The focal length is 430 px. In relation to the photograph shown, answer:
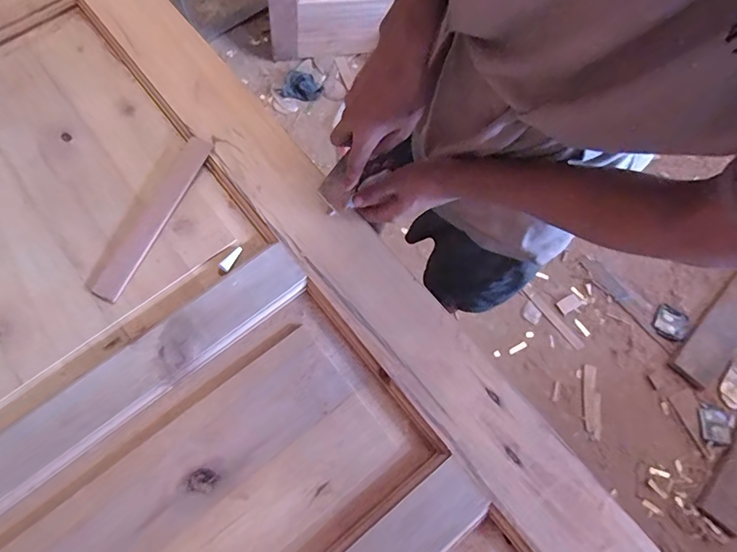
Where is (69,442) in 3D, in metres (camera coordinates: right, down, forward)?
(-0.315, 0.175, 0.424)

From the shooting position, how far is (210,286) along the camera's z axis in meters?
0.506

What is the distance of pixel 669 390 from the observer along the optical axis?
141.7cm

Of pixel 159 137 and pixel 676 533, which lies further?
pixel 676 533

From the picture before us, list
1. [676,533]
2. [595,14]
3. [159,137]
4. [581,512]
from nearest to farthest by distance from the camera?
[595,14] → [581,512] → [159,137] → [676,533]

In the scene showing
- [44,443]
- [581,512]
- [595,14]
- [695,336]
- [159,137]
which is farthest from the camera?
[695,336]

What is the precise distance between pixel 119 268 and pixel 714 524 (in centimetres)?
161.4

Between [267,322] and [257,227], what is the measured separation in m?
0.121

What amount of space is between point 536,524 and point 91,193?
2.083 feet

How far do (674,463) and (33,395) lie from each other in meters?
1.562

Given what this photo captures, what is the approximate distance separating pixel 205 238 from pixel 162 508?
300 millimetres

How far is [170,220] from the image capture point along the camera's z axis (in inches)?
20.40

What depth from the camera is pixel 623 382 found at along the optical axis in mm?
1408

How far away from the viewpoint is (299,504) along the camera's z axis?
0.444 m

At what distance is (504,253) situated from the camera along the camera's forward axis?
0.557m

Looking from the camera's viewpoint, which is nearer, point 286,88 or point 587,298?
point 587,298

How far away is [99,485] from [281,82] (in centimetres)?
154.6

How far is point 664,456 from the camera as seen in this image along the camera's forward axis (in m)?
1.331

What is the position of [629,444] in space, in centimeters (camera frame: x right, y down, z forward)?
(73.3, 48.1, 133.6)

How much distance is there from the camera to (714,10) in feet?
0.699

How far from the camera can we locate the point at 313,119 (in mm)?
1622

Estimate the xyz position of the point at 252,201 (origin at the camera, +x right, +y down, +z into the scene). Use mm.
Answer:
(-148, -94, 532)

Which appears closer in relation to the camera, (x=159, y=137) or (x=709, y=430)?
(x=159, y=137)
